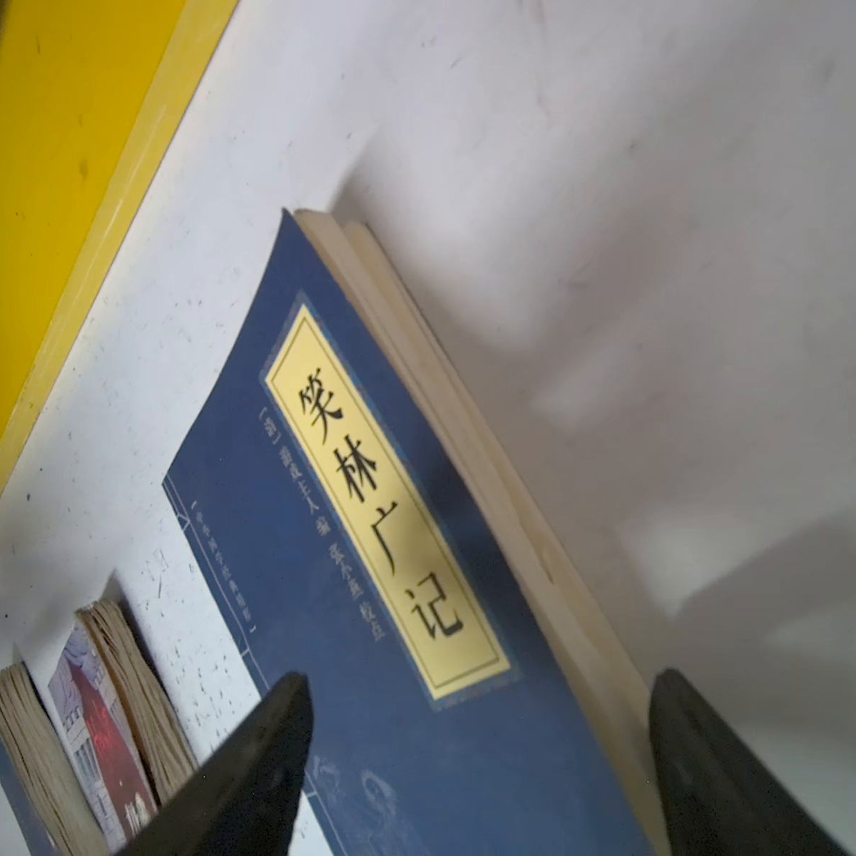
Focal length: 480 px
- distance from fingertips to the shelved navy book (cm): 5.1
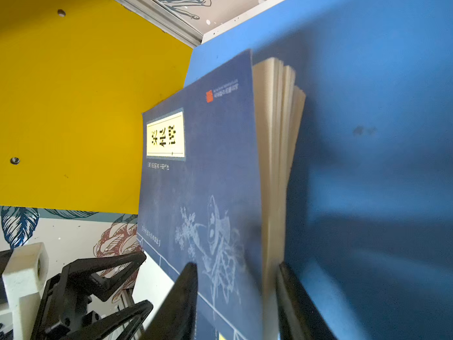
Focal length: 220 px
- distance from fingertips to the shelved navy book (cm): 4.0
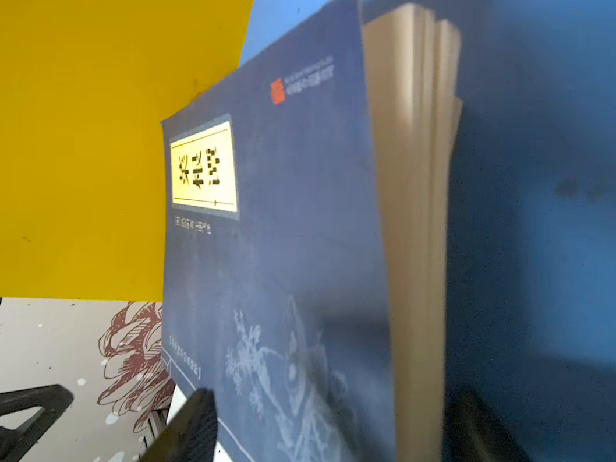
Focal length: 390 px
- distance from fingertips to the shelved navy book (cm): 3.4
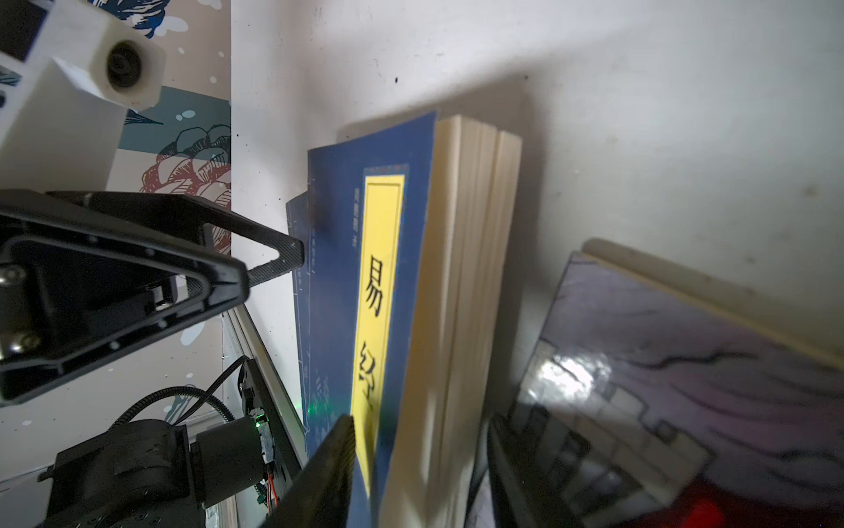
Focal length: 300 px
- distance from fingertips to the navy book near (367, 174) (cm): 7.8
